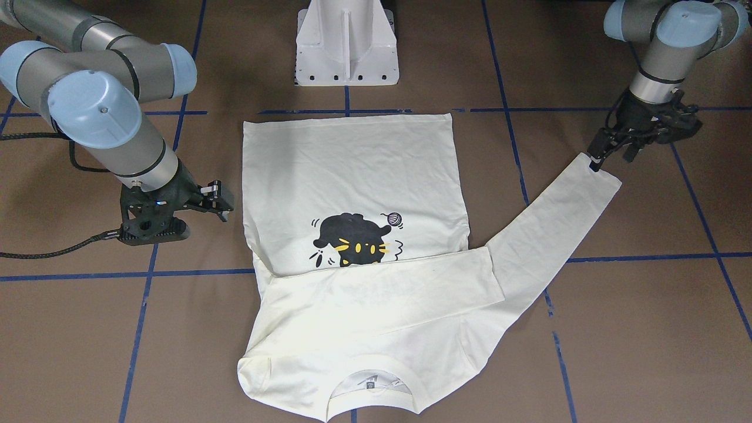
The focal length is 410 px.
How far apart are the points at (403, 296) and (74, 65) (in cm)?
62.6
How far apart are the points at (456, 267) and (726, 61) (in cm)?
102.3
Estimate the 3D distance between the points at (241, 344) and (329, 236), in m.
0.27
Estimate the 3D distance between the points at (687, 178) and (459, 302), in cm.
65.3
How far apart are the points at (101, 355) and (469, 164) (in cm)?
83.9
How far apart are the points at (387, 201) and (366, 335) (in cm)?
29.0
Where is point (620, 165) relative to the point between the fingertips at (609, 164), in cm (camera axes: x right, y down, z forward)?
7.9, -0.8, 9.5
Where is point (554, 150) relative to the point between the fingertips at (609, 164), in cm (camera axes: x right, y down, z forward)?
-7.3, -4.5, 10.3
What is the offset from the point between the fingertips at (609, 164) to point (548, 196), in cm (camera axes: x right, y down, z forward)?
-11.4, 6.8, 4.4
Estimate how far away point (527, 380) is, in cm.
75.3
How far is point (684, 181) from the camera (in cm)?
96.4
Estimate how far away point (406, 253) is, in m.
0.85
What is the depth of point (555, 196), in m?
0.92
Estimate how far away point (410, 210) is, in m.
0.89
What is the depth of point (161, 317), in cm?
77.9
